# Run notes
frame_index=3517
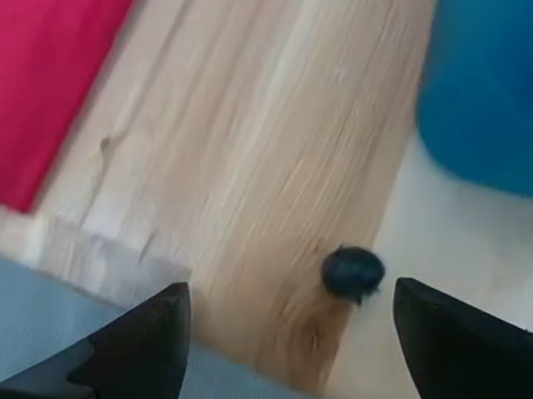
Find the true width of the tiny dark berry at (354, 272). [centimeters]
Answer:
About 1.6 cm.
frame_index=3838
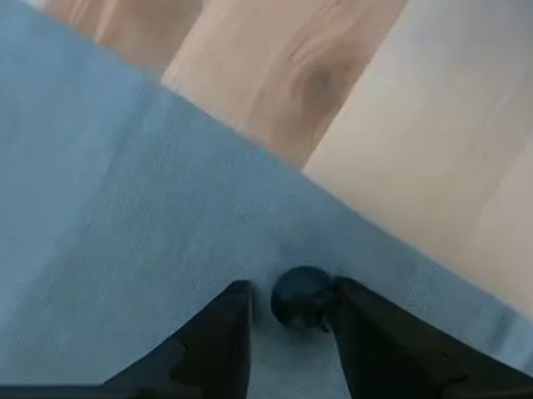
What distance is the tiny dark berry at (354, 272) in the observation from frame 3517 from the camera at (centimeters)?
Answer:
About 11.5 cm.
